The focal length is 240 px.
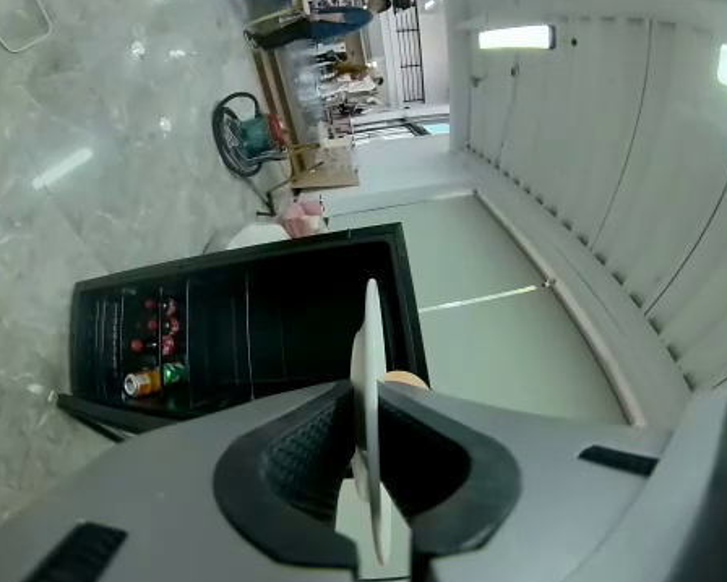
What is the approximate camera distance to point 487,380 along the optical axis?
1.53m

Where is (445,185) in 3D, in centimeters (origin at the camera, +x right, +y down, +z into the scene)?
(107.1, -135.1, 289.9)

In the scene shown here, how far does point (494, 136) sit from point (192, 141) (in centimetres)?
328.1

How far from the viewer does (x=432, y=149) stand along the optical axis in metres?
3.59

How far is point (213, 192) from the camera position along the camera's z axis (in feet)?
4.43

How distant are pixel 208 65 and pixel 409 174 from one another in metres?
2.69

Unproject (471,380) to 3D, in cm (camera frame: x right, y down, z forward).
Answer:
(72.6, 61.4, 155.8)

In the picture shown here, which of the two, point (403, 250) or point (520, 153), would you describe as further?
point (520, 153)

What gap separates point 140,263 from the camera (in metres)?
0.81

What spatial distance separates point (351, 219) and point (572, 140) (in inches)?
97.57

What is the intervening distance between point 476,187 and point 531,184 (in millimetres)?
777

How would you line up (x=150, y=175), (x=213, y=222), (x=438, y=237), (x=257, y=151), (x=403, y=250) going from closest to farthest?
(x=403, y=250)
(x=150, y=175)
(x=213, y=222)
(x=257, y=151)
(x=438, y=237)

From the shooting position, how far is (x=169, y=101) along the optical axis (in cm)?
87.7

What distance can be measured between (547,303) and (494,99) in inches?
97.22

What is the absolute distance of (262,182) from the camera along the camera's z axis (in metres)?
2.11

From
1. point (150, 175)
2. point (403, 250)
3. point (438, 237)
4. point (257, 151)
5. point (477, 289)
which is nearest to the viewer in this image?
point (403, 250)

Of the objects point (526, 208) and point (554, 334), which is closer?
point (554, 334)

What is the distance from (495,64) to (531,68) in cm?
66.0

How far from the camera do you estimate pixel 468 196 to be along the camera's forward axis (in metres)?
2.91

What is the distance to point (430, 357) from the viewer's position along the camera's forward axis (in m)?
1.71

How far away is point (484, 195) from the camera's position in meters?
2.69

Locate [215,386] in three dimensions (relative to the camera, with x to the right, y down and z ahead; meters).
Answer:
(-0.479, 0.322, 0.707)

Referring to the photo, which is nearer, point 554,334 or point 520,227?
point 554,334
